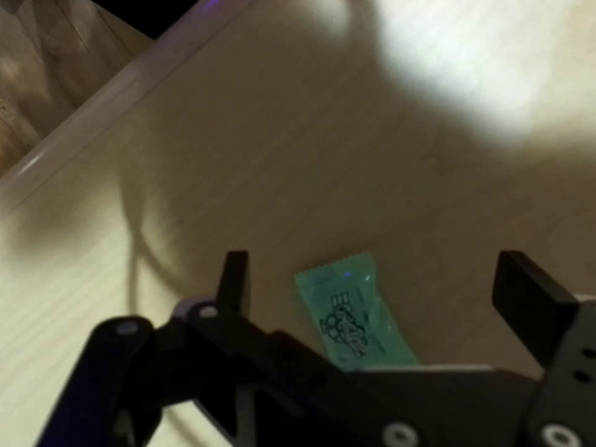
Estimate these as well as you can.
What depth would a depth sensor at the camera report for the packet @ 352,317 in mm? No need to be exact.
about 201 mm

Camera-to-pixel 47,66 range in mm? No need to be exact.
about 1038 mm

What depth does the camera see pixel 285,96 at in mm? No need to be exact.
about 205 mm

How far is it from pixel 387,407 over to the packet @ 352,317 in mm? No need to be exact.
about 126 mm

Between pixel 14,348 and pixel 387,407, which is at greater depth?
pixel 14,348

